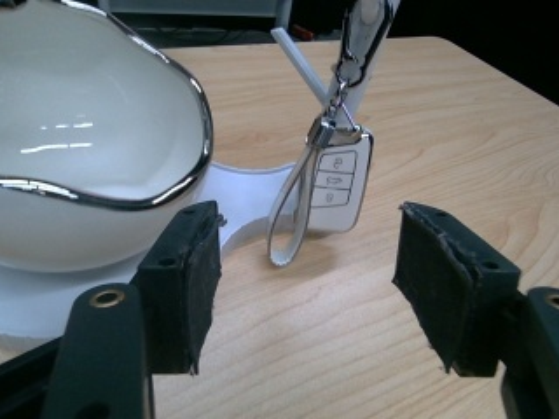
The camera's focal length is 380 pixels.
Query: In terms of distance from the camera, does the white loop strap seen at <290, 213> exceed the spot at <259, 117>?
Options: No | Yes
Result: No
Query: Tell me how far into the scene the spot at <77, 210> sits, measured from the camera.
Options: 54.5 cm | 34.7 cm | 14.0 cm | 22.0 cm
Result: 14.0 cm
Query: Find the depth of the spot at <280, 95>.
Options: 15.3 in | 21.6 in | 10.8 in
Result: 15.3 in
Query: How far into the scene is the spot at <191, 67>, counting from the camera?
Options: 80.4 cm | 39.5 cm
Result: 39.5 cm
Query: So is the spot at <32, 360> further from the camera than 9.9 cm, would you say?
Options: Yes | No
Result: No
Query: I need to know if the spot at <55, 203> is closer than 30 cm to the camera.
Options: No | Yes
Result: Yes
